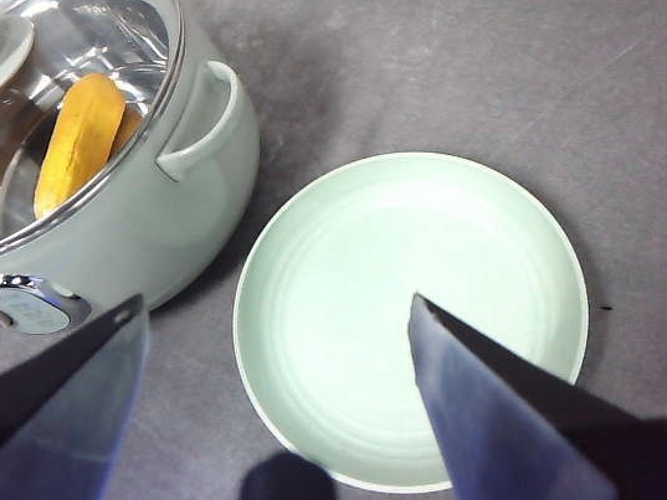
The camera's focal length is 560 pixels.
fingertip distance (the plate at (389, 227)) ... 247 mm.
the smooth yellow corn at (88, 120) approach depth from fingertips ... 296 mm.
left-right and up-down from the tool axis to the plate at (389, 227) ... 73 mm to the right, then 78 mm down.
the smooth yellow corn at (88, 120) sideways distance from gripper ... 141 mm to the left.
